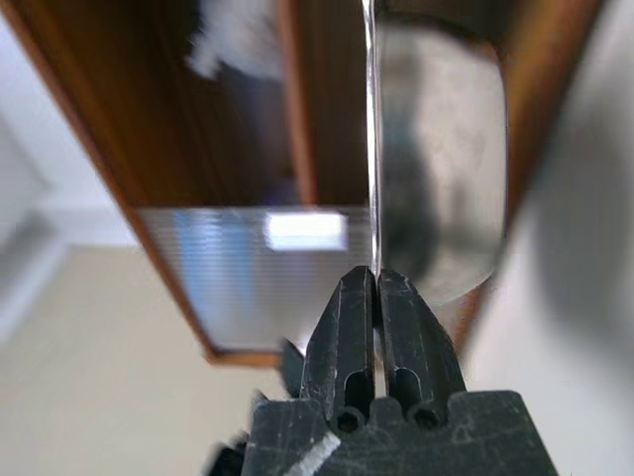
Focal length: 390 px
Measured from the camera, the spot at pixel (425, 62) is 11 centimeters away.
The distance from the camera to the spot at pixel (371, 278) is 10 centimeters.
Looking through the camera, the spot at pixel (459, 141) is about 11 centimeters away.
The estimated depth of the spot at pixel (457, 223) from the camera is 12 centimeters.
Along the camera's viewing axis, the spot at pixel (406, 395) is 7 centimeters out.
